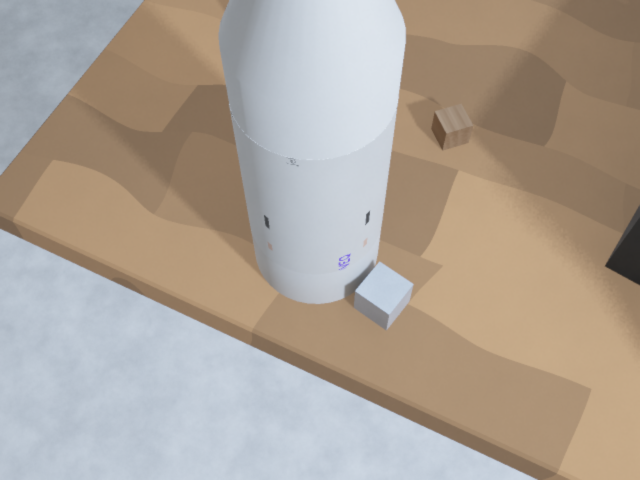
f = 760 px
Estimate the distance from the camera to the spot at (x=347, y=286). I need it in mm. Answer in JSON.

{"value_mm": 443}

Say which is nearer to the lens: the spot at (x=46, y=445) or the spot at (x=563, y=284). Answer in JSON.

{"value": "spot at (x=563, y=284)"}

From where the camera stands, is the cube @ (x=451, y=127) or the spot at (x=302, y=208) closer? Answer in JSON.

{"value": "spot at (x=302, y=208)"}

Determine whether the spot at (x=316, y=283) is located at a distance greater than 700 mm from the camera. Answer in JSON.

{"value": false}

Note to self: check how much farther the spot at (x=445, y=338) is from the camera than the spot at (x=324, y=7). I need it in mm. Answer in JSON.

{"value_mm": 175}

What is the true 3D distance from the cube @ (x=451, y=127) to the spot at (x=302, y=208), in mm? Answer in JSON.

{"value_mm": 174}

How far would I have to move to get from the spot at (x=46, y=445) to the spot at (x=445, y=338) in a straight line, in mm? Answer in JSON.

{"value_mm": 1026}

